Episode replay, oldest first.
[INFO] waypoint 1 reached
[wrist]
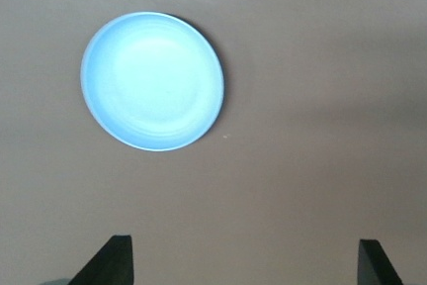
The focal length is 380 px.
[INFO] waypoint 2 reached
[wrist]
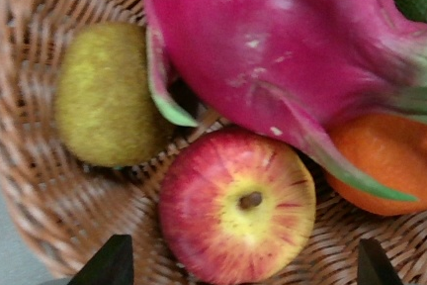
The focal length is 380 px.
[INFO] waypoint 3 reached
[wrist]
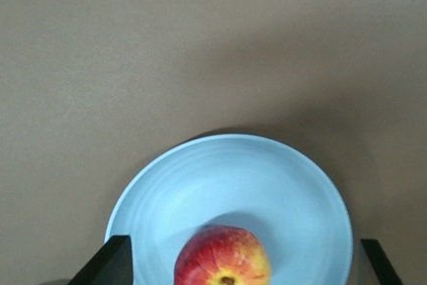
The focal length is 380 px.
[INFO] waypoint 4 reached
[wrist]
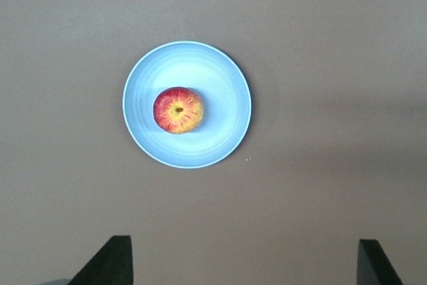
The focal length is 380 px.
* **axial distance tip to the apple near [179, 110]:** 39.5 cm
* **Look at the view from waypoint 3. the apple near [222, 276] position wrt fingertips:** left by 2.4 cm, then down by 6.2 cm, then forward by 10.4 cm
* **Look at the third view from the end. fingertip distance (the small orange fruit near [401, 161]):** 8.1 cm
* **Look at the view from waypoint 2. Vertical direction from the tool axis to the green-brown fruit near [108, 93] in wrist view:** up
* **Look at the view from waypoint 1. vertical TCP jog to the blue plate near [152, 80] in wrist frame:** up by 7.9 cm
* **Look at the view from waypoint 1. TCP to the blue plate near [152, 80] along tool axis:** 40.2 cm
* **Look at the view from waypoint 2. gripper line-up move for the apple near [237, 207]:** left by 0.3 cm, then up by 2.4 cm
